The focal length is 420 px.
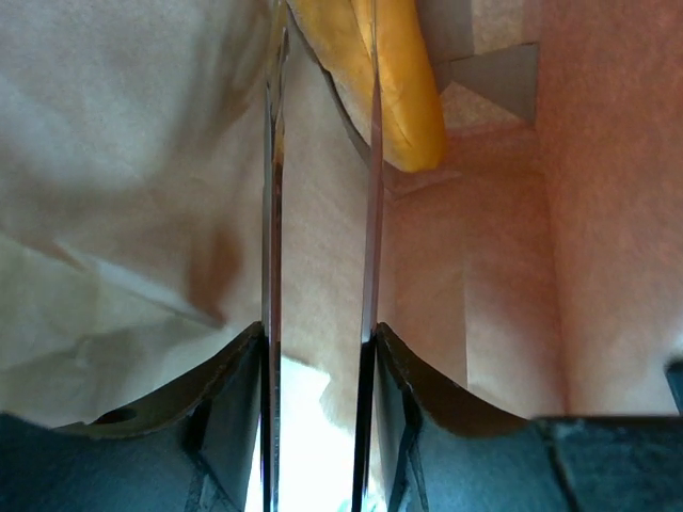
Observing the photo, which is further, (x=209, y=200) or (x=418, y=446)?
(x=209, y=200)

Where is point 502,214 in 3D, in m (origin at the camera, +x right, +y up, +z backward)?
(0.084, 0.024, -0.227)

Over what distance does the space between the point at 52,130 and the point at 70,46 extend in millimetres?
24

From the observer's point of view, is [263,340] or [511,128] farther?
[511,128]

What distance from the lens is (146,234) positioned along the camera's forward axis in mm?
143

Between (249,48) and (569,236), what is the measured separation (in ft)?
0.56

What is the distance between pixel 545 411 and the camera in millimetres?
202

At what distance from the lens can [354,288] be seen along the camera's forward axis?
23.3cm

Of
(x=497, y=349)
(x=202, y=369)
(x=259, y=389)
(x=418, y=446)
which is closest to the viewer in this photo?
(x=418, y=446)

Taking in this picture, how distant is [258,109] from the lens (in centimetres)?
18.2

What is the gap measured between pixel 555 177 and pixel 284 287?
147 millimetres

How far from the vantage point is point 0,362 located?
0.11m

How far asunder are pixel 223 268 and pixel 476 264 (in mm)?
135

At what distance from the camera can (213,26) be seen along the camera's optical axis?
0.507ft

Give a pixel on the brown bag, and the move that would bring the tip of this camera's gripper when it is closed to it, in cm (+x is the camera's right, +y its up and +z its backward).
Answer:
[480, 299], offset (8.0, 0.3, -7.6)

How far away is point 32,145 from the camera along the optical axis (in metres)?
0.11

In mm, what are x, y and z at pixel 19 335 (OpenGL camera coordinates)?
(-89, -20, -111)

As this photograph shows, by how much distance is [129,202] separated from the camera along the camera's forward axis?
136 mm
